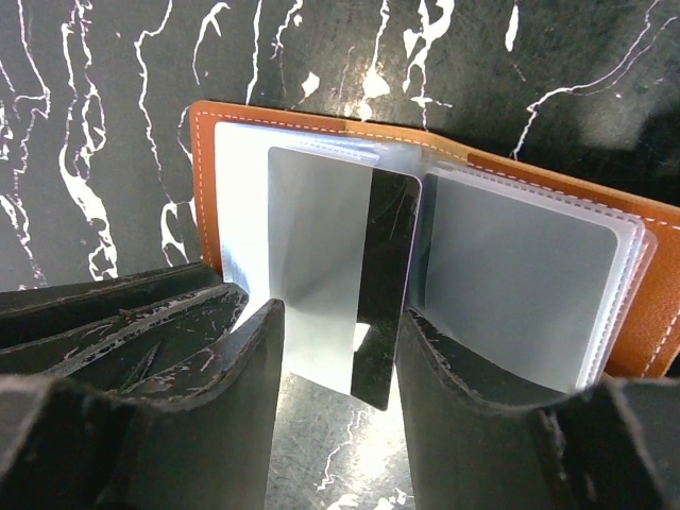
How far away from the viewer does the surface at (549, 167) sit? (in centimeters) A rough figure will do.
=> That's 12 centimeters.
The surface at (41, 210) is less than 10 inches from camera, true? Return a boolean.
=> true
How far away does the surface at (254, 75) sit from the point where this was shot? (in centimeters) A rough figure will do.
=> Somewhere near 14 centimeters.
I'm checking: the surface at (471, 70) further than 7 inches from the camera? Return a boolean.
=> false
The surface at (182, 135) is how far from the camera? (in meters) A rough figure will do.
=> The camera is 0.15 meters from the surface at (182, 135).
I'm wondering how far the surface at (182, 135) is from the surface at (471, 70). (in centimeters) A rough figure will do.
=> That's roughly 10 centimeters.
